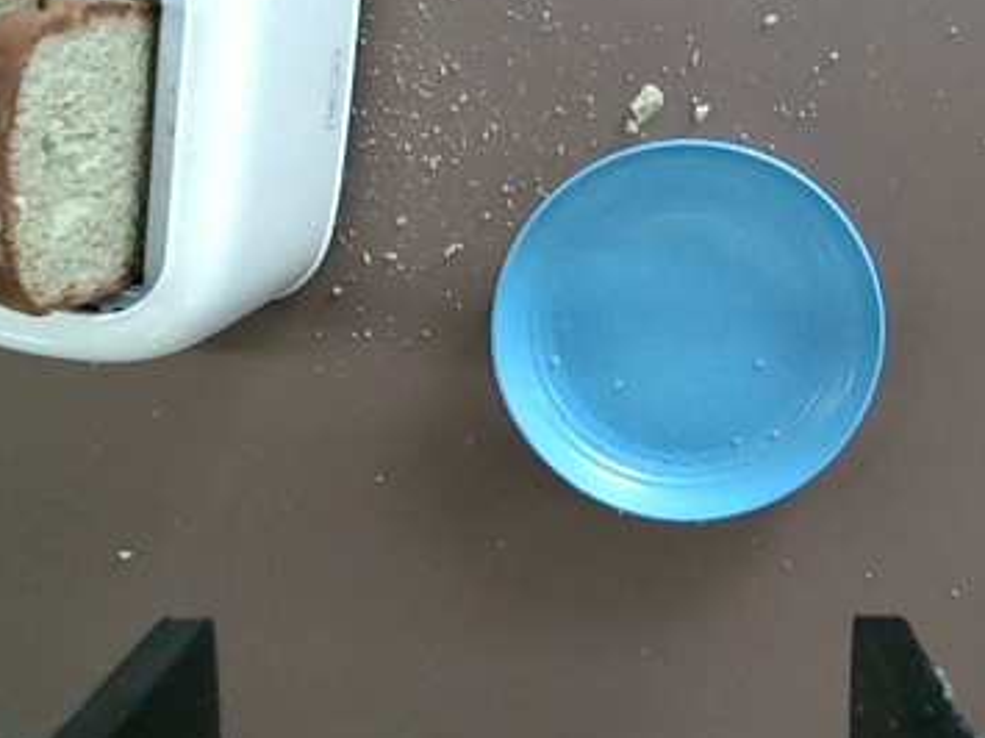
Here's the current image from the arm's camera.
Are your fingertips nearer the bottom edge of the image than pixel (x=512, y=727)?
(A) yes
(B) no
B
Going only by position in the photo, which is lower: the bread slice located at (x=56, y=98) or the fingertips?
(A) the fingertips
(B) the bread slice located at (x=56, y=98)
A
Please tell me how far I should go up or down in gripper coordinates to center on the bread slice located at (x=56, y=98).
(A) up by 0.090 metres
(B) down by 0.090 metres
A
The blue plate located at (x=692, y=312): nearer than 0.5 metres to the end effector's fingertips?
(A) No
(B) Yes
B
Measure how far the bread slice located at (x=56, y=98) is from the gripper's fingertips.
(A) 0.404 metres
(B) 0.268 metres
B
